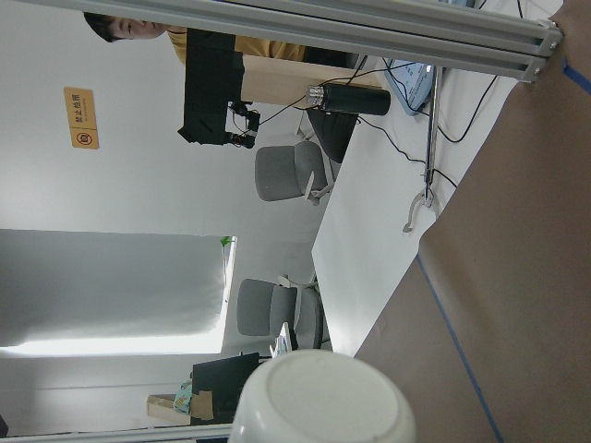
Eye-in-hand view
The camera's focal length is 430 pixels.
Say how far pixel [376, 90] is from pixel [546, 399].
(a) 438 millimeters
(b) 877 millimeters
(b)

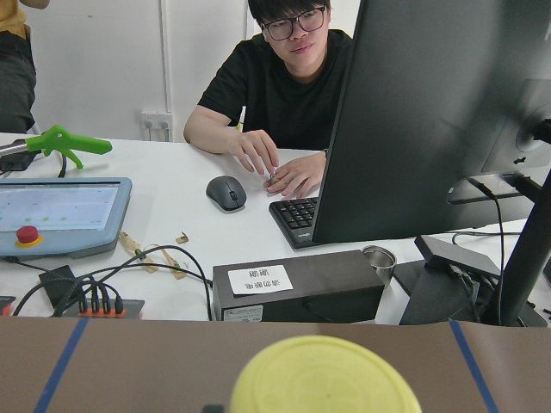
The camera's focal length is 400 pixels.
Say how far pixel [65, 103] is from pixel [408, 201].
(a) 2219 millimeters
(b) 4831 millimeters
(c) 1019 millimeters
(d) 468 millimeters
(a)

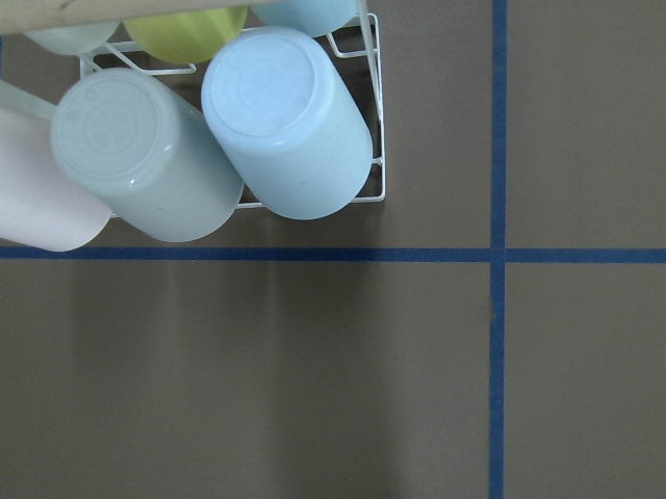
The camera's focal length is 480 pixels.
Say how far pixel [483, 63] is from pixel [502, 211].
(a) 105 millimeters
(b) 201 millimeters
(a)

